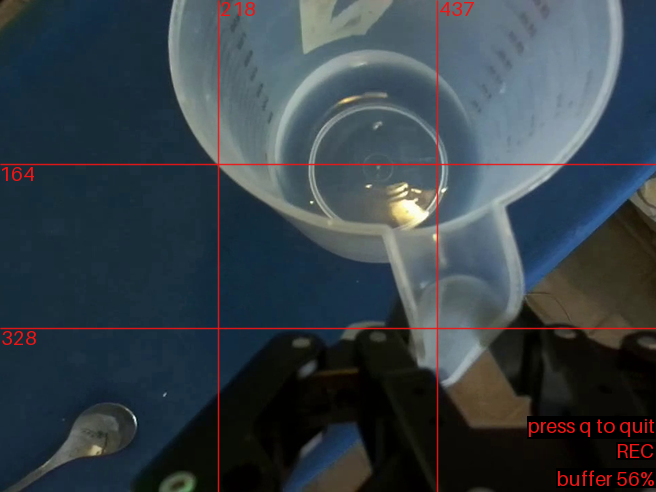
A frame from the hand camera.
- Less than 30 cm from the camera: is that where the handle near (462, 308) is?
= Yes
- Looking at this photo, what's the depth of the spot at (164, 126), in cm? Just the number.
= 31.1
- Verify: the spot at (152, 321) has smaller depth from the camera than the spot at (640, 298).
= Yes
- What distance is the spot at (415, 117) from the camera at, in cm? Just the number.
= 24.4
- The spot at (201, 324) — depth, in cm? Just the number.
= 33.0
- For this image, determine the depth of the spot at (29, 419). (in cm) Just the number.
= 33.3
